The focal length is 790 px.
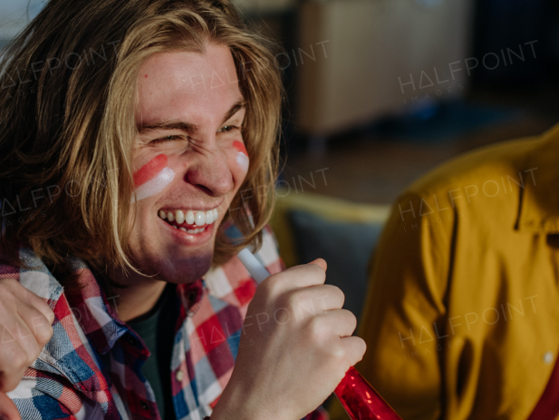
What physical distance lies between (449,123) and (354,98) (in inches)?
36.3

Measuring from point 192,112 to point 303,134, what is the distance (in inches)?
178

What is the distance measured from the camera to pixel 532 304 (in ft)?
3.96

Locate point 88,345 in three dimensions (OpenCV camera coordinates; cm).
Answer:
(-20, 14, 82)

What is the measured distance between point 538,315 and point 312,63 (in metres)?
4.02

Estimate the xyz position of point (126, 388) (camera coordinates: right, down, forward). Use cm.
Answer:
(-17, 20, 86)

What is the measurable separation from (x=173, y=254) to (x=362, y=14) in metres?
4.73

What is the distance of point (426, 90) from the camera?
6.17 m

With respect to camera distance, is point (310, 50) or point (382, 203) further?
point (310, 50)

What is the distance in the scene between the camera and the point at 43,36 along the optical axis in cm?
86

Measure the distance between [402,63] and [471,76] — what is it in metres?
1.66

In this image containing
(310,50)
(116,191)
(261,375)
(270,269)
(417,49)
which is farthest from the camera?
(417,49)

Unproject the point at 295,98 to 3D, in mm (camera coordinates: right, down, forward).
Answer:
(96, -711, 5221)

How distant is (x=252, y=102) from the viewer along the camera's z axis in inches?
39.8

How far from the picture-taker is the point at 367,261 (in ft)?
5.31

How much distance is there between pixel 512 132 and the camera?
5.67 meters

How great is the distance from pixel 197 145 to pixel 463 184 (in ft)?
1.65

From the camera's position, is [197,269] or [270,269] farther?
[270,269]

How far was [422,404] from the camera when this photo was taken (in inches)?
45.7

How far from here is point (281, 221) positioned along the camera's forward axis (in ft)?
5.58

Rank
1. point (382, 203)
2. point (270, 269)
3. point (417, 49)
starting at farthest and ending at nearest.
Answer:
point (417, 49), point (382, 203), point (270, 269)

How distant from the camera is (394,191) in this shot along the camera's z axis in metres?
4.48

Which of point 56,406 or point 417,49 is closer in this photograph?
point 56,406
